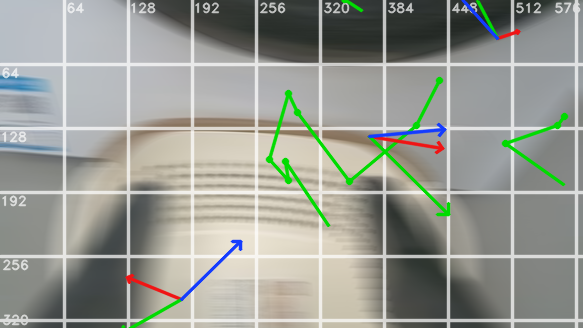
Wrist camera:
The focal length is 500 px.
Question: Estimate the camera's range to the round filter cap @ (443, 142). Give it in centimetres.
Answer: 51.6 cm

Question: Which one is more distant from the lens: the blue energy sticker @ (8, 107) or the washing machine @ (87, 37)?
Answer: the blue energy sticker

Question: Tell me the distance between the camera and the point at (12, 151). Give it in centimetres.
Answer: 51.7 cm

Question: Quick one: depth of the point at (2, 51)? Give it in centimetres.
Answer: 38.9 cm

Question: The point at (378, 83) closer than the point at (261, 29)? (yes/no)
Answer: no

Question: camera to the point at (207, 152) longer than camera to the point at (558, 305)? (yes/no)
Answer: no

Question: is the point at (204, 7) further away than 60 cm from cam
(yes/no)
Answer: no

